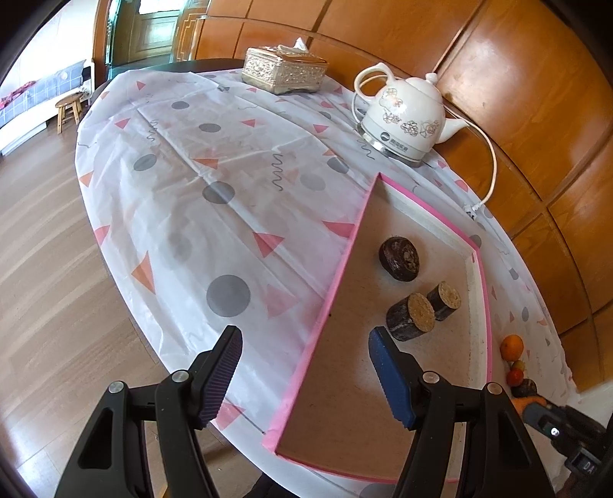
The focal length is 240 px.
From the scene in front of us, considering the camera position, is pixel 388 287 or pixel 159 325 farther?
pixel 388 287

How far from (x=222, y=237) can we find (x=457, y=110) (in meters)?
0.547

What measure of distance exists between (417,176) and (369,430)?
0.380 metres

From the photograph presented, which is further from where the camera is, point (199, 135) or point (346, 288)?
point (199, 135)

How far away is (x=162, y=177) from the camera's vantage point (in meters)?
0.184

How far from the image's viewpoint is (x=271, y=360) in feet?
0.460

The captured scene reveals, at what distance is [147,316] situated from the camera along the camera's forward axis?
5.76 inches

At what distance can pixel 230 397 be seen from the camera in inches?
5.00

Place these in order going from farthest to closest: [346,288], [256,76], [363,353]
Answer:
[256,76] → [346,288] → [363,353]

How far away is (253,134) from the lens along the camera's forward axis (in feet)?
0.894

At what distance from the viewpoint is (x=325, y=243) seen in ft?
0.677

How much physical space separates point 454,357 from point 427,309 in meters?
0.078

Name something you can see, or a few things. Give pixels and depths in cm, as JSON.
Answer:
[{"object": "tissue box", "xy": [285, 70], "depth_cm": 35.0}, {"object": "shallow tray", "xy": [336, 383], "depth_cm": 14.3}, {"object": "kettle", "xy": [402, 115], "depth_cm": 31.6}, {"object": "cloth-covered table", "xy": [184, 161], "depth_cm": 20.3}]

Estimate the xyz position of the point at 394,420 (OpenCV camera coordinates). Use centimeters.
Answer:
(6.7, 11.5, 13.8)

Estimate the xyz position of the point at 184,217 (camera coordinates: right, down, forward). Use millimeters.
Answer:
(-97, -39, 171)

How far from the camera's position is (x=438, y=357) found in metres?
0.181

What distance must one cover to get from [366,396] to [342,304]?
7.3 centimetres

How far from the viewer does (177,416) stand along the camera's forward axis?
50 mm
